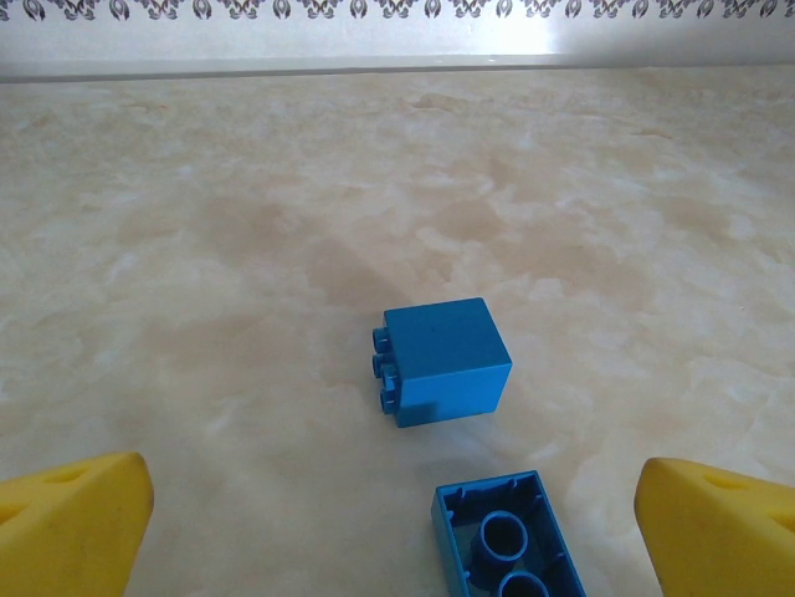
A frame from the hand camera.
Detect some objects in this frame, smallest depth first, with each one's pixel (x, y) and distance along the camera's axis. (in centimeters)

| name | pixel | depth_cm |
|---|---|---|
| blue toy brick | [499, 536] | 14.2 |
| blue toy brick | [450, 360] | 16.5 |

